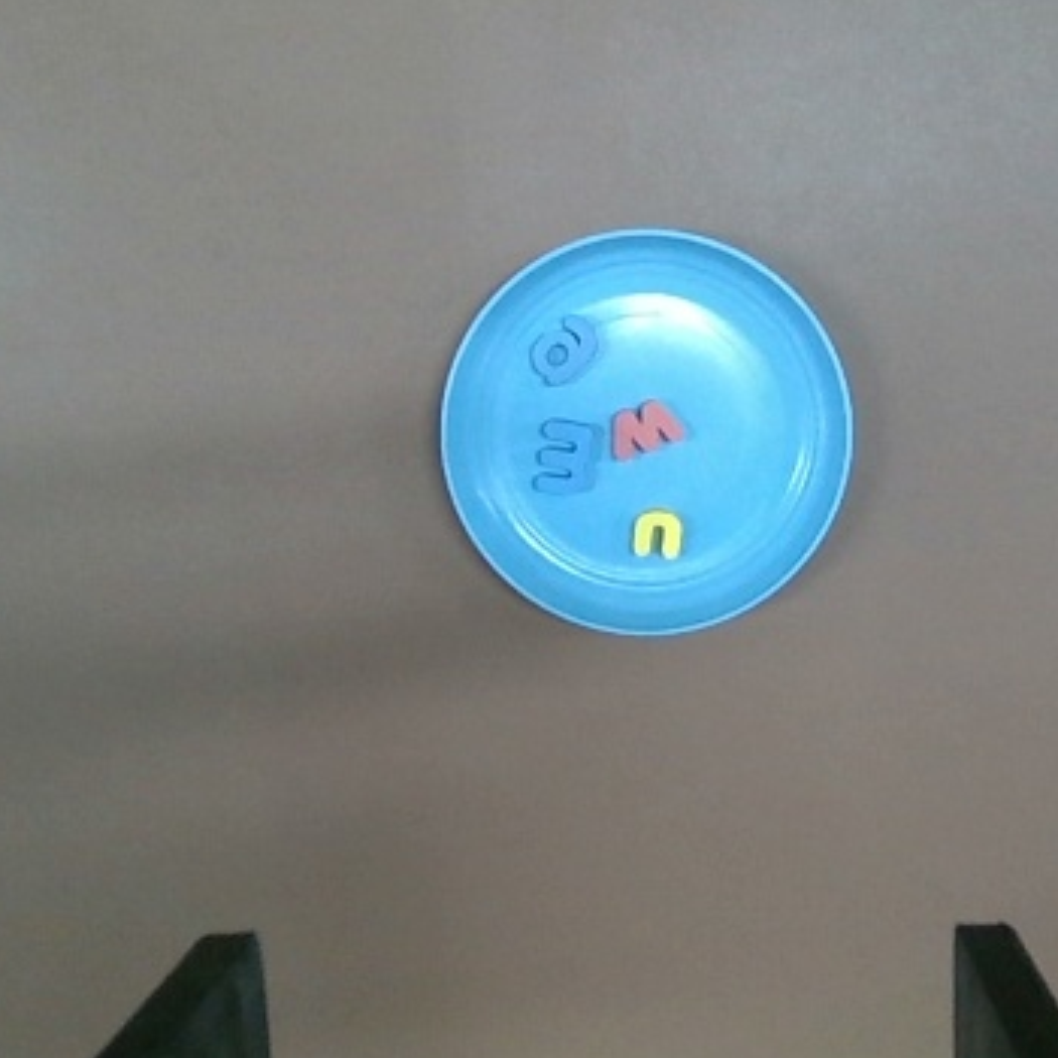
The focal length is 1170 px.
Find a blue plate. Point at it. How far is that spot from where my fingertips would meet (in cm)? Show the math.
Where the fingertips would meet: pixel (612, 944), depth ≈ 16.4 cm
Blue plate: pixel (645, 406), depth ≈ 57.6 cm
Forward = object depth - fingertip depth = 57.6 - 16.4 = 41.2 cm
Right of the fingertips ≈ -1.1 cm
Down from the fingertips ≈ -11.5 cm
Total distance = sqrt(forward^2 + right^2 + down^2) = sqrt(41.2^2 + (-1.1)^2 + (-11.5)^2) = 42.8 cm
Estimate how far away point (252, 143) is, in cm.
54.8
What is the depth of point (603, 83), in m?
0.548
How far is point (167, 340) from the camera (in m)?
0.567
